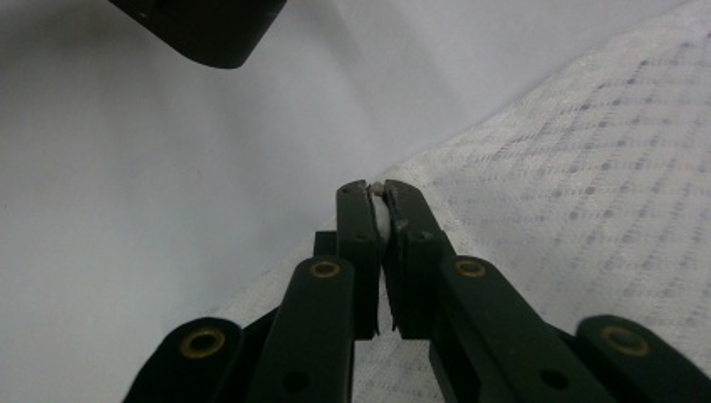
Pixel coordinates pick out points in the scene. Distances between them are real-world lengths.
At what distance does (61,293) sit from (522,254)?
0.160 meters

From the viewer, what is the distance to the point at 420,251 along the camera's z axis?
7.3 centimetres

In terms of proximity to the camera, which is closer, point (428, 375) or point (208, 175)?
point (428, 375)

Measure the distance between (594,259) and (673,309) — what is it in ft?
0.062

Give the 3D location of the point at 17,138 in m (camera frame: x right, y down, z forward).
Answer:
(-0.152, -0.028, 0.164)

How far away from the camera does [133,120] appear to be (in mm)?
149

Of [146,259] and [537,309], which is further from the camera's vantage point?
[146,259]

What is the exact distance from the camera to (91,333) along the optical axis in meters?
0.126

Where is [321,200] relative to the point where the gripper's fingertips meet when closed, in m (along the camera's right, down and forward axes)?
(-0.020, -0.007, 0.008)

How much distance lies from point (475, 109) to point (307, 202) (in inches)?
2.44

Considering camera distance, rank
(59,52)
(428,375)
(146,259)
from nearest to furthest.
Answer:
(428,375) → (146,259) → (59,52)

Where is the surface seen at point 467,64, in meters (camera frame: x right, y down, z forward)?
(0.038, -0.046, 0.122)

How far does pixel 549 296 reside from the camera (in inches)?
3.72

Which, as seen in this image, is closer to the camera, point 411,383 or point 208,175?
point 411,383

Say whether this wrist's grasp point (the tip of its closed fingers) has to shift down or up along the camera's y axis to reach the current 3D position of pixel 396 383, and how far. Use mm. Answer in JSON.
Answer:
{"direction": "down", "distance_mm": 41}

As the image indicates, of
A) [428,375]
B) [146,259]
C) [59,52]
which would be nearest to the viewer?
[428,375]

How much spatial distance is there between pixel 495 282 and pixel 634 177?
0.061 meters

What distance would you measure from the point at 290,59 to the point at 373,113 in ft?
0.137

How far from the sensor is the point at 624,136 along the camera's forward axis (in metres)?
0.100

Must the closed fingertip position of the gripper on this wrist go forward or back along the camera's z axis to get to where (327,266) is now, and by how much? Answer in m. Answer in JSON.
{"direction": "back", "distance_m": 0.042}

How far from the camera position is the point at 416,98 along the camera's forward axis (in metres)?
0.122

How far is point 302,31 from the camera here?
142 millimetres

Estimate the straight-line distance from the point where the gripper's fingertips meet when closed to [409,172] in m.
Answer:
0.018

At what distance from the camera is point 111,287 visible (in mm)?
130

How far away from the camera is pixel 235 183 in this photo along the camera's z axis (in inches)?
5.08

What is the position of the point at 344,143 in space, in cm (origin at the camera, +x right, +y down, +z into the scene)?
(-0.3, -1.9, 12.4)

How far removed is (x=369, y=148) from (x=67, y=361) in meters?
0.128
